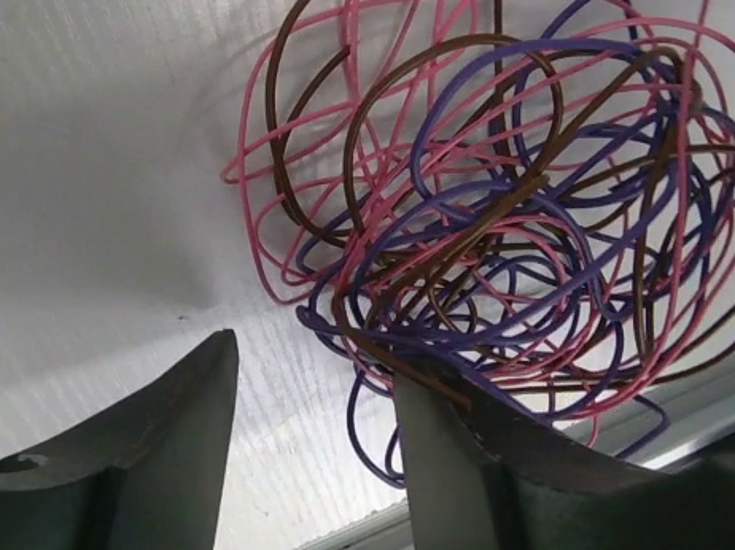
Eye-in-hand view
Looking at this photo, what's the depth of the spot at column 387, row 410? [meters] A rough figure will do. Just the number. 0.19
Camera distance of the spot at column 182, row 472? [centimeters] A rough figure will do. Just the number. 9
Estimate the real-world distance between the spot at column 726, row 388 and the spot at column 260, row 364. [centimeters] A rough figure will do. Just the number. 20
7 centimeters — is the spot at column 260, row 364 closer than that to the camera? no
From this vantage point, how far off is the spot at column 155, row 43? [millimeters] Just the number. 118
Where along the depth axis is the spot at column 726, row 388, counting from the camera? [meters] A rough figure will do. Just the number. 0.27
